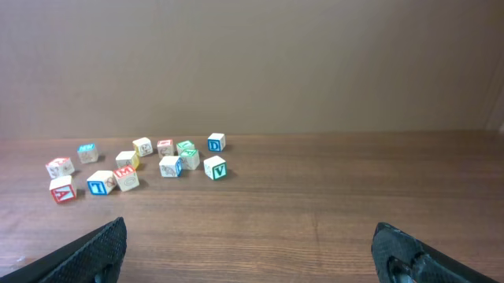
Verify: width of the green-faced cube at (x=216, y=166) > 90 mm?
[A] No
[B] Yes
=> [A] No
Please tell me the depth of the blue-edged cube at (x=217, y=137) as seen from the camera.
[A] 548 mm
[B] 270 mm
=> [A] 548 mm
I'd like to know the distance between the pale whitish block at (x=60, y=168) and the green-faced cube at (x=216, y=166).
[A] 486 mm
[B] 301 mm
=> [B] 301 mm
how far away is the pale whitish block at (x=60, y=168) from the camera in this shot
[A] 480 mm
[B] 977 mm
=> [A] 480 mm
